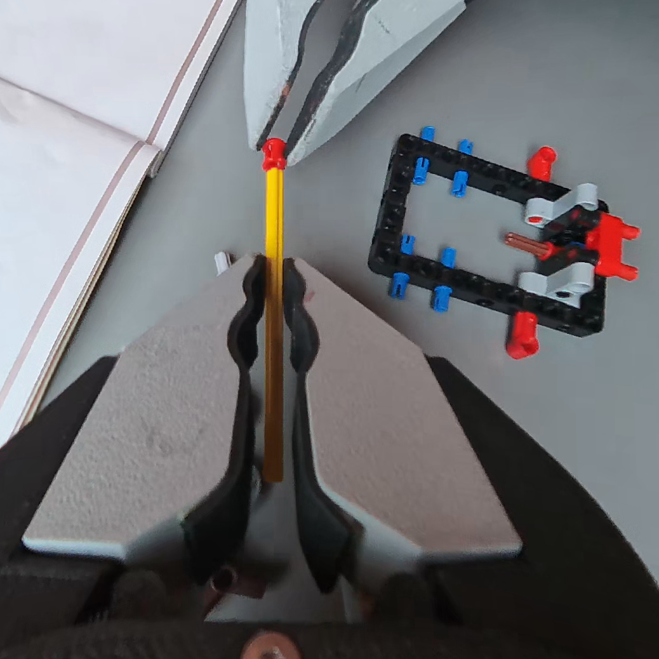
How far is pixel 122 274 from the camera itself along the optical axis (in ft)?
0.517

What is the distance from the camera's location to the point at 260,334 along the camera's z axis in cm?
16.4

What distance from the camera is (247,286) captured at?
115 millimetres

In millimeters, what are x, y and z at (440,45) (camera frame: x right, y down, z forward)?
(46, -122, 220)

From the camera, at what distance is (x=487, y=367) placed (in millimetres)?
190

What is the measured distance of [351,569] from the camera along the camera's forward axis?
0.074m

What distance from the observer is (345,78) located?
139 millimetres

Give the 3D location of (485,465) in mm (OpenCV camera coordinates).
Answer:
(22, 19, 79)

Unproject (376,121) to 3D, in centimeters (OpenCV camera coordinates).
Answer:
(1.7, -8.2, 20.1)

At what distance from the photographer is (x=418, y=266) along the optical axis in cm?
18.6

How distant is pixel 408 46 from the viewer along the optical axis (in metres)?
0.141

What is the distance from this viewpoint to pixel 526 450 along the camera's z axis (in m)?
0.082
